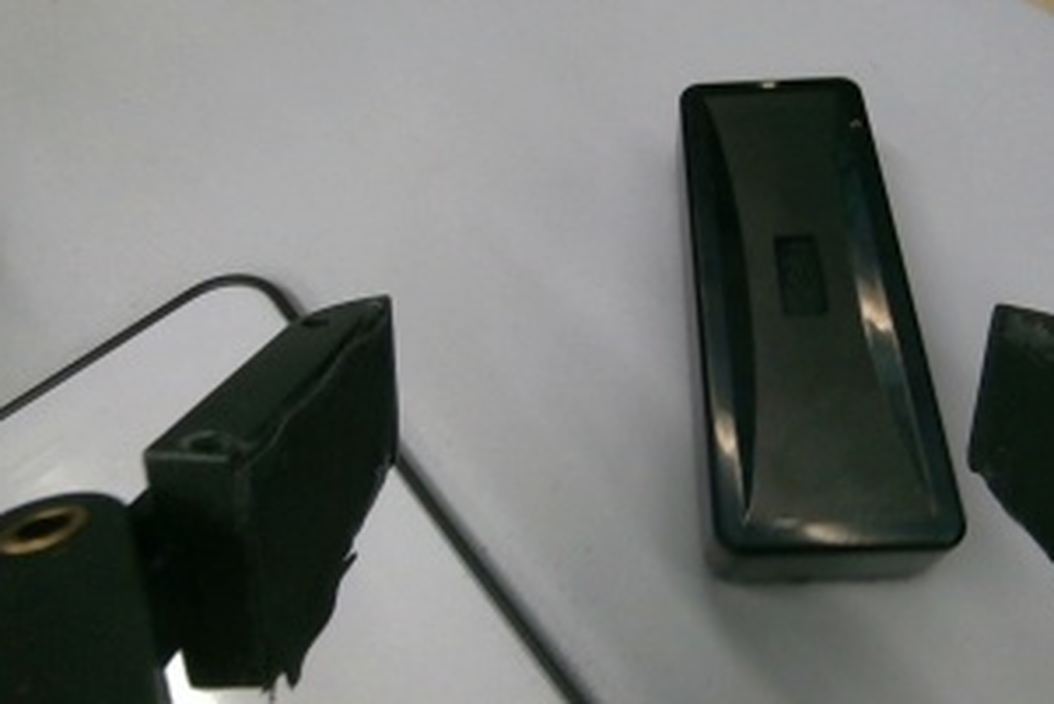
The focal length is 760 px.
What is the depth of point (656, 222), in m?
0.217
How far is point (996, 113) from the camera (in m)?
0.230
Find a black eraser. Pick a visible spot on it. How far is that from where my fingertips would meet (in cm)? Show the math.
Where the fingertips would meet: at (668, 327), depth ≈ 11.2 cm
Black eraser: at (814, 327), depth ≈ 16.8 cm
Ahead = object depth - fingertip depth = 16.8 - 11.2 = 5.6 cm
Right of the fingertips ≈ 3.7 cm
Down from the fingertips ≈ 0.3 cm
Straight-line distance = sqrt(ahead^2 + right^2 + down^2) = sqrt(5.6^2 + 3.7^2 + 0.3^2) = 6.7 cm
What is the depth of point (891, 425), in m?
0.156
